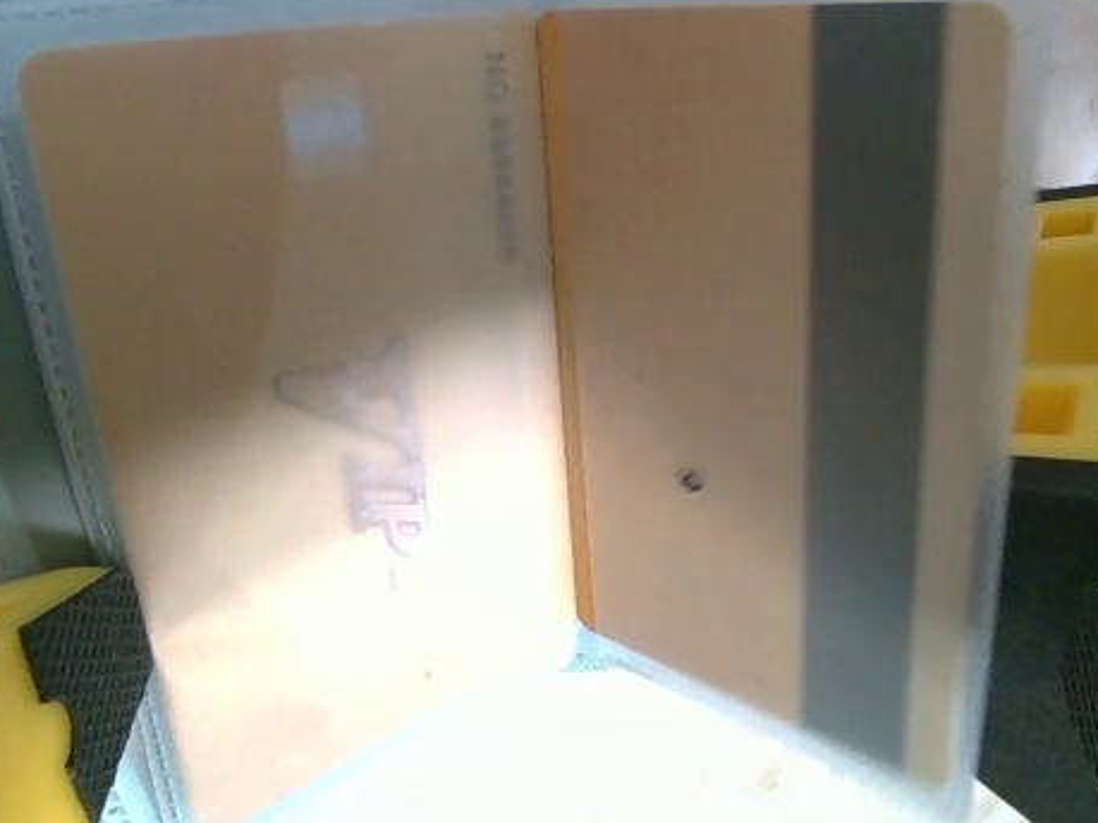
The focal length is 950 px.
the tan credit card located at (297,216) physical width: 5 centimetres
